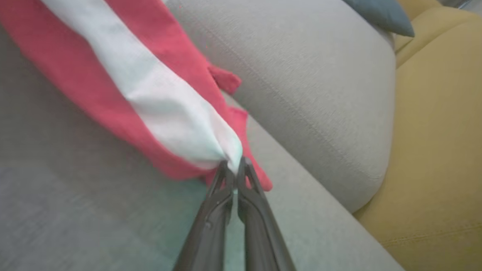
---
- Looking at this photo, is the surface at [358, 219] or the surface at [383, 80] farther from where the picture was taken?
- The surface at [383, 80]
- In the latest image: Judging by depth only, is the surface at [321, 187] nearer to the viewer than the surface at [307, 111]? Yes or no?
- Yes
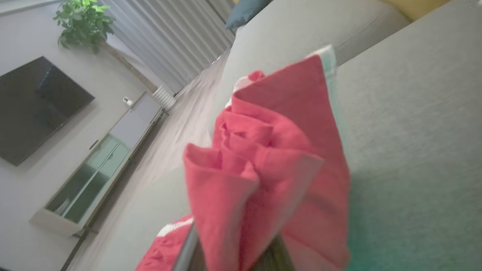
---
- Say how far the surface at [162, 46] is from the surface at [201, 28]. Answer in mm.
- 814 millimeters
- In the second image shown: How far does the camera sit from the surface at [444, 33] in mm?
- 213 millimeters
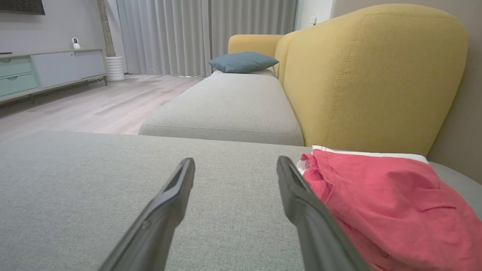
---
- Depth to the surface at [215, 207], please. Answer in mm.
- 261 millimeters
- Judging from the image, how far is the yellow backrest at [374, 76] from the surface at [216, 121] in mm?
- 439 millimeters
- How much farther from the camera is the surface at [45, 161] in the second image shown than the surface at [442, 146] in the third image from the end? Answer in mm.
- 1534 millimeters
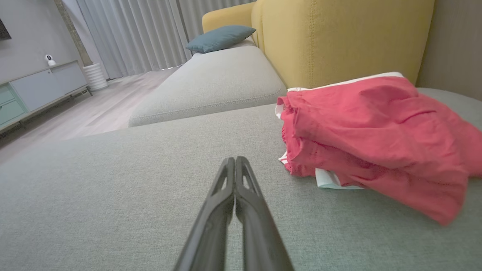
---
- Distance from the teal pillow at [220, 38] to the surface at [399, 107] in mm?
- 1633 millimeters
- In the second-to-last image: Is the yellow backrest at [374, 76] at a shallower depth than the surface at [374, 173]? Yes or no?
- No
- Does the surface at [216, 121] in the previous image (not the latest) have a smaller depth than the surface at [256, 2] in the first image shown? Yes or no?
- No
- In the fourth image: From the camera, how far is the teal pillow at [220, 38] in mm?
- 1640 millimeters
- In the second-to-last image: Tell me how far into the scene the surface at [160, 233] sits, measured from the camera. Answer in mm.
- 67 millimeters
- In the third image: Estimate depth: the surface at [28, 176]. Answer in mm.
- 313 millimeters
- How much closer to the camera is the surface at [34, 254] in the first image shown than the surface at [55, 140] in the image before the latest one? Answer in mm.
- 380 millimeters
